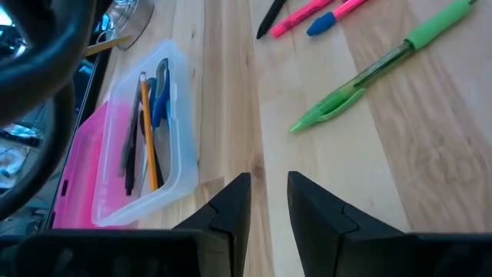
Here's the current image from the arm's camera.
Operator: Would the lens need a shorter focus distance for the green pen at (340, 99) than for the orange pencil at (151, 158)?
Robot: yes
Operator: Which direction, right or left, would the green pen at (340, 99) need to go to end up on the other side of the orange pencil at (151, 158) as seen by the camera?
Robot: left
Operator: To carry the orange pencil at (151, 158) over to the green pen at (340, 99), should the arm head toward the right side of the frame?
Robot: yes
Operator: With fake shallow focus locked on the nearest part of the scene, which of the green pen at (340, 99) or the orange pencil at (151, 158) would look crisper?
Robot: the green pen
